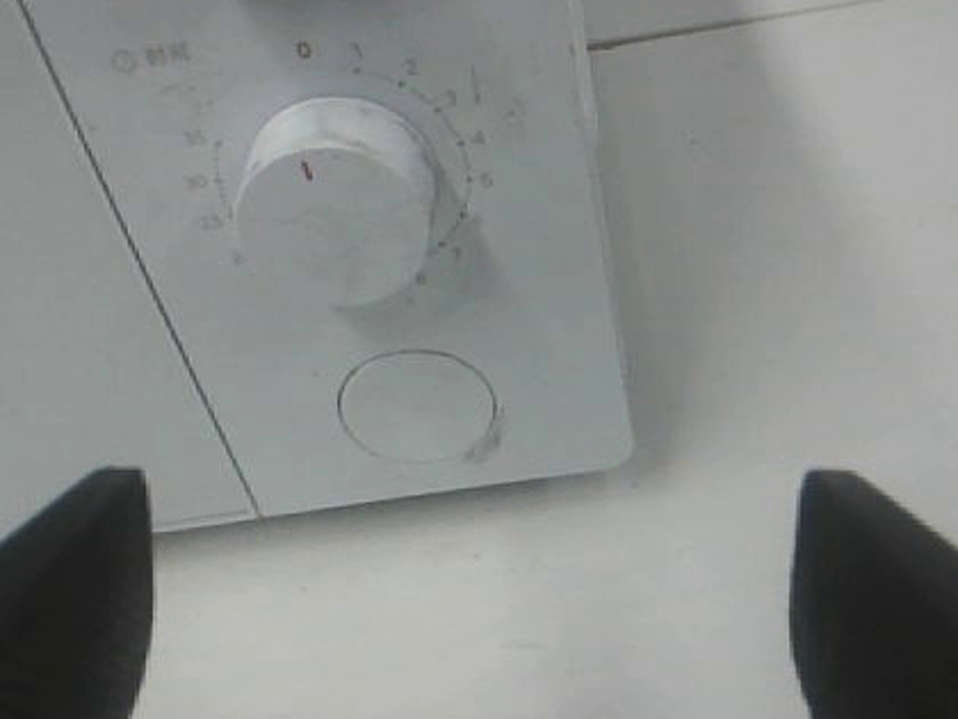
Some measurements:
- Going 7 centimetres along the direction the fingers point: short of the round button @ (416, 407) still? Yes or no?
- yes
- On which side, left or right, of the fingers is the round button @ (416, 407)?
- left
